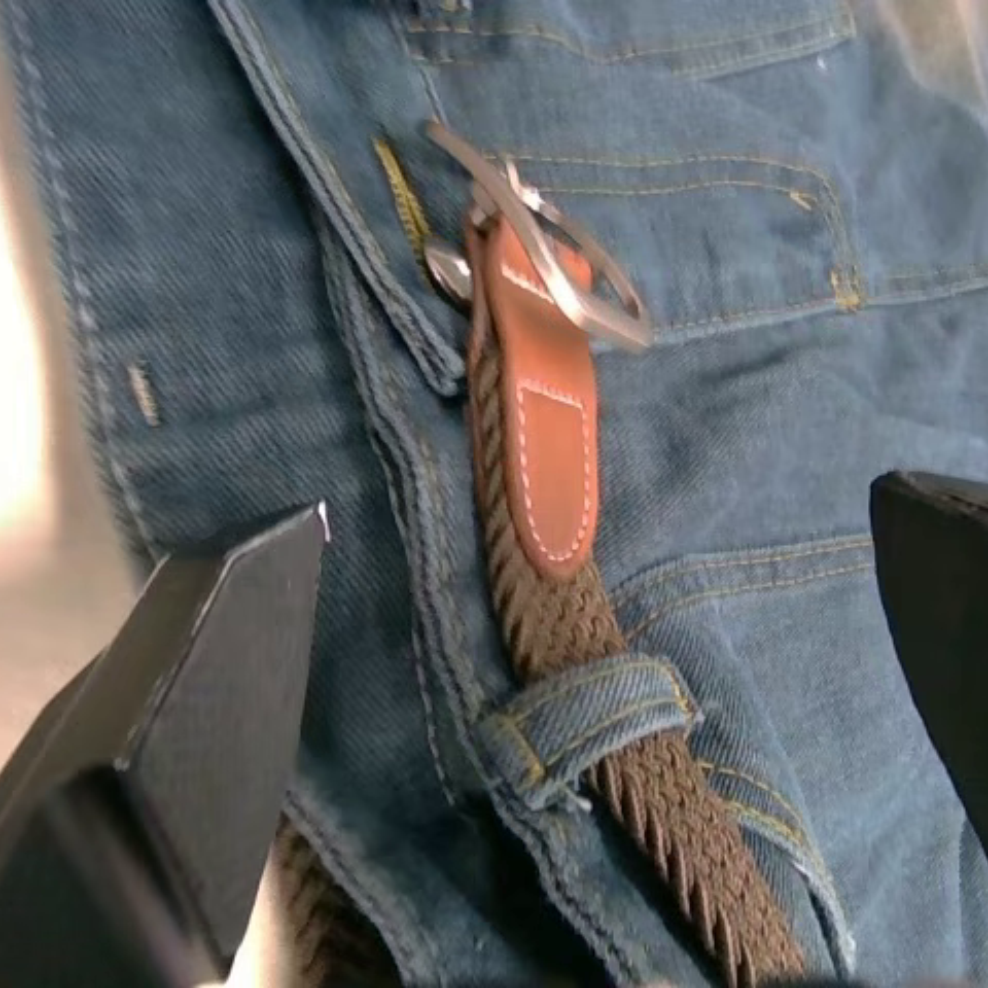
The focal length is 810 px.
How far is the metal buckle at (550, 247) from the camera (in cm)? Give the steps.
True size ≈ 5.6 cm
Opposite edges: (429, 122), (647, 346)
Apparent size = √((647 - 429)² + (346 - 122)²) = 313 px
Distance from the camera = focal length × true size / apparent size = 810 × 5.6 / 313 = 14.5 cm
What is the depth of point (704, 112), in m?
0.20
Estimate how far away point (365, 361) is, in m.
0.12
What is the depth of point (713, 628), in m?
0.16
